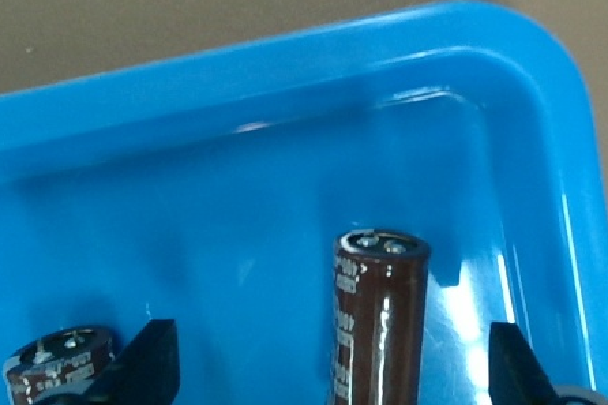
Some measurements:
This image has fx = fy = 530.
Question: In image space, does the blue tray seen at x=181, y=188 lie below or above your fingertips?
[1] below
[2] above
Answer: [2] above

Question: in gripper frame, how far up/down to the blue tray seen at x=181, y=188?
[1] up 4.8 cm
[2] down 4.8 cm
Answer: [1] up 4.8 cm

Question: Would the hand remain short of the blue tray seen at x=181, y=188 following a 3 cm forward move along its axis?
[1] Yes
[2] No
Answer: [2] No

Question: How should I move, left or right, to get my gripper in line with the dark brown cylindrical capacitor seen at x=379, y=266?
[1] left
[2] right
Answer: [2] right

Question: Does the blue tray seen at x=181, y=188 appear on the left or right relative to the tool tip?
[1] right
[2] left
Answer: [2] left

